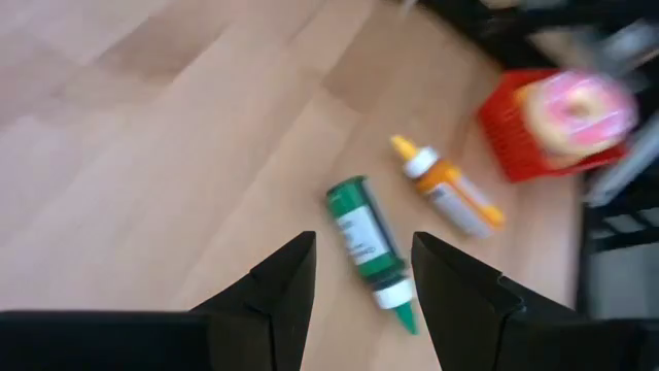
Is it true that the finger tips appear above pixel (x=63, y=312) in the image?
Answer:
Yes
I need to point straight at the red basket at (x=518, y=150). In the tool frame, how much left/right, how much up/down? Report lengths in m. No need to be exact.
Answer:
Right 0.18 metres, down 0.02 metres
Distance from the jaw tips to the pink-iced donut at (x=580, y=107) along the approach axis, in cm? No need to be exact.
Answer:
21 centimetres
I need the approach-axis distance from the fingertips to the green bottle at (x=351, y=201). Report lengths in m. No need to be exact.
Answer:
0.13 metres
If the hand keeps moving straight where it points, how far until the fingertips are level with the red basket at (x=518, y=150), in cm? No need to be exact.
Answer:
23 centimetres
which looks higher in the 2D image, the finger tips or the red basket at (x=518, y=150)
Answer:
The red basket at (x=518, y=150)
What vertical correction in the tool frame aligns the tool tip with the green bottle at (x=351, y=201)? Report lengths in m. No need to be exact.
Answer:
Down 0.04 metres
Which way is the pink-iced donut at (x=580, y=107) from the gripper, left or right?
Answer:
Right
